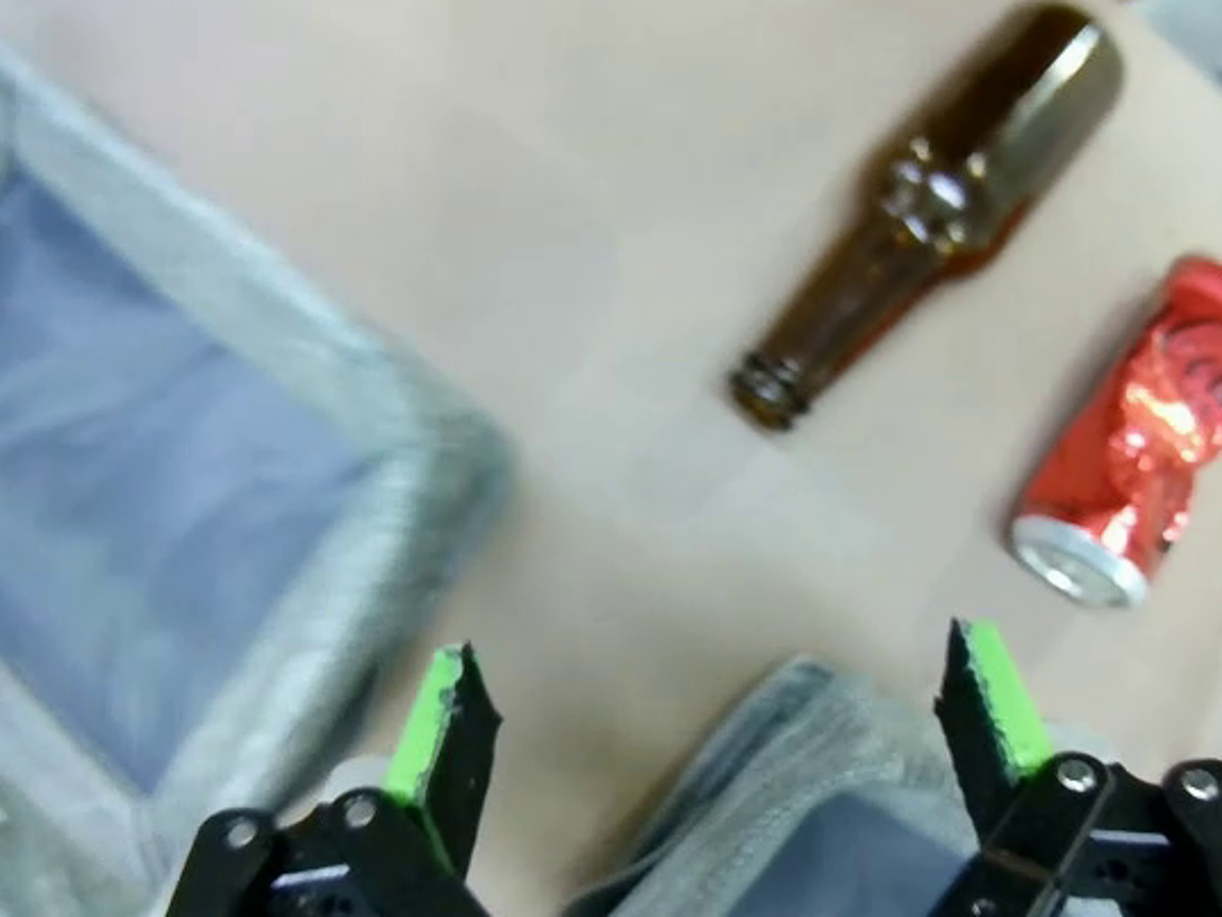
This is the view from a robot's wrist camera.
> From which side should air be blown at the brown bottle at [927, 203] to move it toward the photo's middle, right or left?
right
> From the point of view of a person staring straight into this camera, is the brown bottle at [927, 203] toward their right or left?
left
